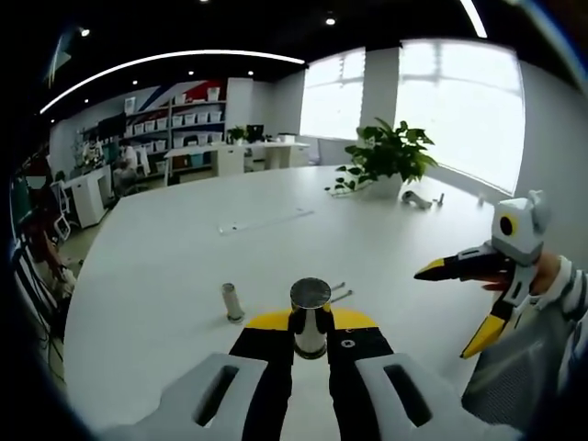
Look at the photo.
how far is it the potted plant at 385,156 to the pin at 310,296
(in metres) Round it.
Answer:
0.8 m
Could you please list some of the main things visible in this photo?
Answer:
Grippers, white tables, metal cylinder, green plants, shelves, windows
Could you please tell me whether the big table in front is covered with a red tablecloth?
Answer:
No, it's bare and white.
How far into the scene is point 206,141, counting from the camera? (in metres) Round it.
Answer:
4.1 m
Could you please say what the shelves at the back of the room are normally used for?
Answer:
Storing and organising things
